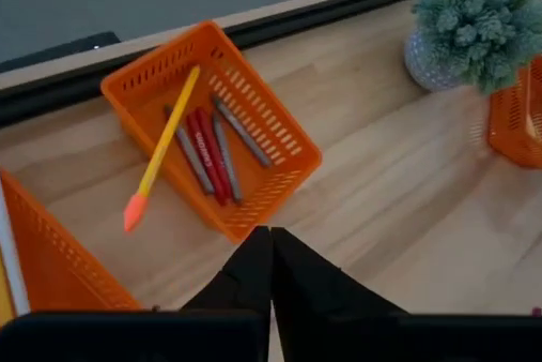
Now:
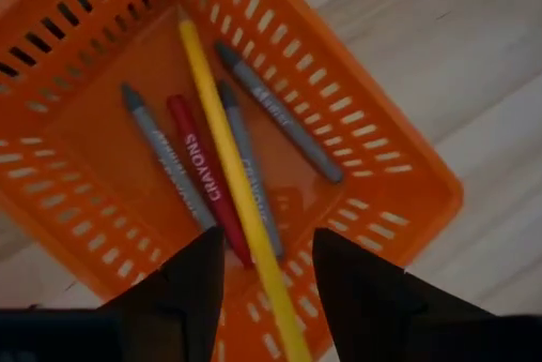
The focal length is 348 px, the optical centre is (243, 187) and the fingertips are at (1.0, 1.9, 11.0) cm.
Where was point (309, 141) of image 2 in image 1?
[254, 145]
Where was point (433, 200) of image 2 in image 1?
[310, 161]
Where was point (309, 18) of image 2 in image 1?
[261, 83]
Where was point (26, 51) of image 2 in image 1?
[141, 78]
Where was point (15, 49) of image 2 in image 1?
[139, 76]
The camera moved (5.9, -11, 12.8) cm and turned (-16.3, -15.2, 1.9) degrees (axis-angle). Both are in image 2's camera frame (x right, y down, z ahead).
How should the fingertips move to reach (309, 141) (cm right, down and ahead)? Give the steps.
Same point in image 1: (254, 145)
Lens distortion: small
With the camera's turn undone = (254, 145) rotated by (16.3, 15.2, -1.9) degrees = (352, 31)
Disparity in y = 31 - 141 = -110 px
Pixels from centre = 31 - 187 = -156 px
Depth = (focal length * move down - pixels from centre * move ahead) / disparity = (348 * (-11) - (-156) * 12.8) / (-110) = (-3828 - (-1996.8)) / (-110) = -1831.2 / (-110) = 16.6 cm
Right of the camera = (x - centre x) * depth / focal length = (309 - 243) * 16.6 / 348 = 3.1 cm
Down from the camera = (y - centre y) * depth / focal length = (141 - 187) * 16.6 / 348 = -2.2 cm
Offset = (right, down, depth) - fingertips = (3.1, -2.2, 16.6) - (1.0, 1.9, 11.0) = (2.1, -4.1, 5.6) cm
Between the fingers? no
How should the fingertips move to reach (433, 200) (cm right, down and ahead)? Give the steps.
Same point in image 1: (310, 161)
Lens distortion: small
With the camera's turn undone = (310, 161) rotated by (16.3, 15.2, -1.9) degrees = (420, 43)
Disparity in y = 43 - 200 = -157 px
Pixels from centre = 43 - 187 = -144 px
Depth = (focal length * move down - pixels from centre * move ahead) / disparity = (348 * (-11) - (-144) * 12.8) / (-157) = (-3828 - (-1843.2)) / (-157) = -1984.8 / (-157) = 12.6 cm
Right of the camera = (x - centre x) * depth / focal length = (433 - 243) * 12.6 / 348 = 6.9 cm
Down from the camera = (y - centre y) * depth / focal length = (200 - 187) * 12.6 / 348 = 0.5 cm
Offset = (right, down, depth) - fingertips = (6.9, 0.5, 12.6) - (1.0, 1.9, 11.0) = (5.9, -1.4, 1.6) cm
Between the fingers? no
